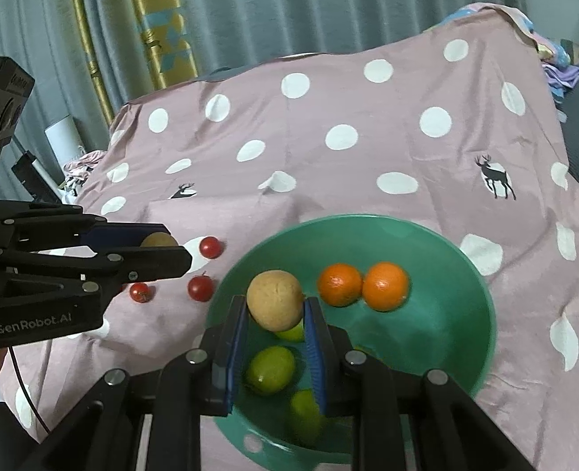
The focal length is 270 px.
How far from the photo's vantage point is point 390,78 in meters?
0.500

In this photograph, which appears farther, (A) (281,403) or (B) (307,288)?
(B) (307,288)

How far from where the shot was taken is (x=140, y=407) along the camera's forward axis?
58 millimetres

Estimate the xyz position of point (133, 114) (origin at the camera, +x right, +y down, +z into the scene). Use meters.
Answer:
(-0.454, -0.357, 0.646)

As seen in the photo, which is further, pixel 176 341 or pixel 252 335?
pixel 176 341

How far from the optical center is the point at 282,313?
108mm

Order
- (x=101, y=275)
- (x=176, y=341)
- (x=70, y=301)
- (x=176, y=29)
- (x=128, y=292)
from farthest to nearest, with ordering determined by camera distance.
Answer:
(x=176, y=29) → (x=128, y=292) → (x=176, y=341) → (x=101, y=275) → (x=70, y=301)

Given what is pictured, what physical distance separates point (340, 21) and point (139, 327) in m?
1.102

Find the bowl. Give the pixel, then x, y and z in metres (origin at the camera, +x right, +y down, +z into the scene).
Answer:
(442, 243), at (0.128, 0.006, 0.202)

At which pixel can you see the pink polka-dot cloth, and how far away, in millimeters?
[365,159], 480 millimeters

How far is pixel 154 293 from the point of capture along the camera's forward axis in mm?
319

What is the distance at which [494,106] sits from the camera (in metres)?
0.367

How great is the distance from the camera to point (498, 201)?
34.4 centimetres

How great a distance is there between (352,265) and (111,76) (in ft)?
3.986

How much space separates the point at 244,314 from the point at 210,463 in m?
0.157

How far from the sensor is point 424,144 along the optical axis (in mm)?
459

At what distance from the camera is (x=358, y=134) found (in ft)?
1.726

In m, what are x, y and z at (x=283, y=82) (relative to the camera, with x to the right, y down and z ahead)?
(-0.011, -0.367, 0.580)

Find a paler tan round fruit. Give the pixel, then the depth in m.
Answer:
(274, 304), 0.108 m

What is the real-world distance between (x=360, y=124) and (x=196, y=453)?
58.8 centimetres
